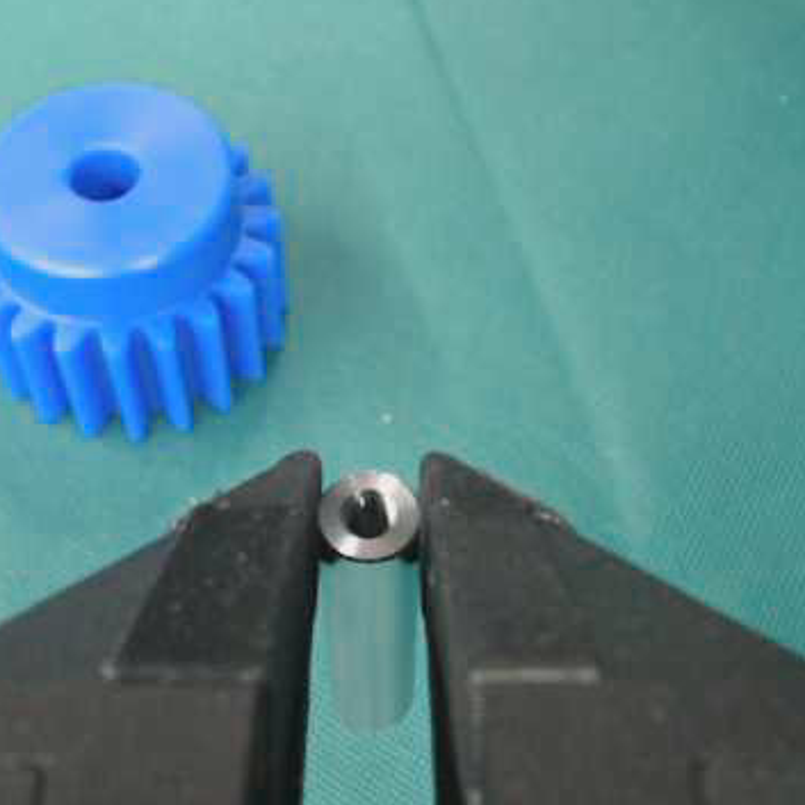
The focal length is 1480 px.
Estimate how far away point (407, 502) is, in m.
0.149
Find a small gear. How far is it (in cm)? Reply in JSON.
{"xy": [119, 251], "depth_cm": 27.0}
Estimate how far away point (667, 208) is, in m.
0.330
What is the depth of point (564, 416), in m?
0.301
